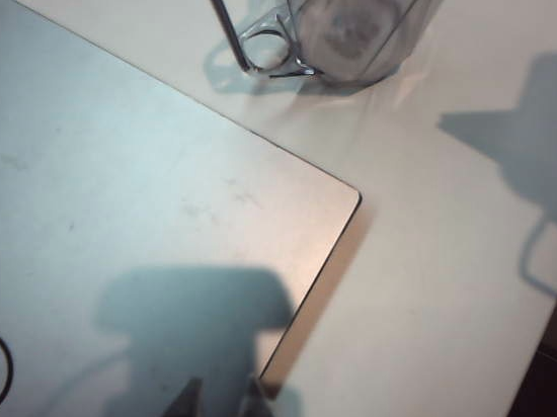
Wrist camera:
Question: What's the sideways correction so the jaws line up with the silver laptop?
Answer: About 0.054 metres left.

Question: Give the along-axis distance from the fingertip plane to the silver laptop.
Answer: 0.113 metres forward.

